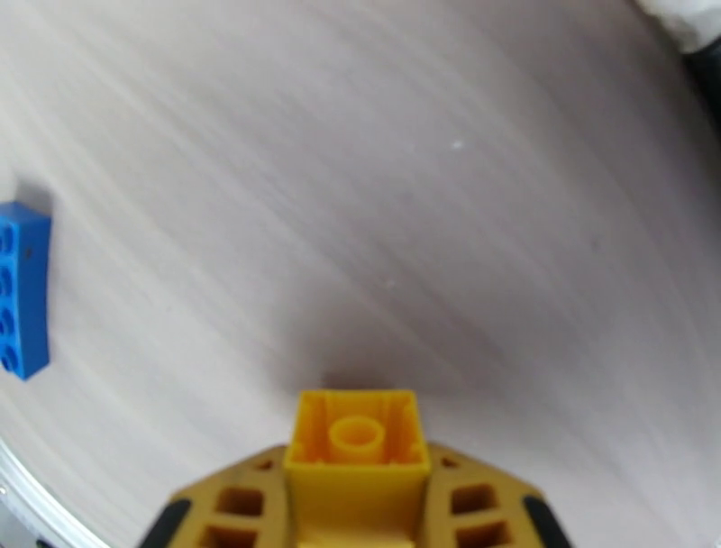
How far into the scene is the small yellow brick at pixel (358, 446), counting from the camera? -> Depth: 3.1in.
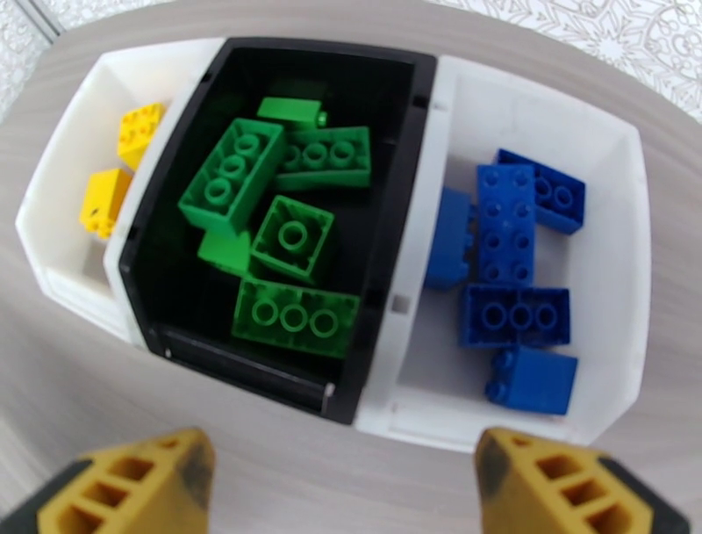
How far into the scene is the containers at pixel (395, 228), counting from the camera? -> Depth: 5.4in.
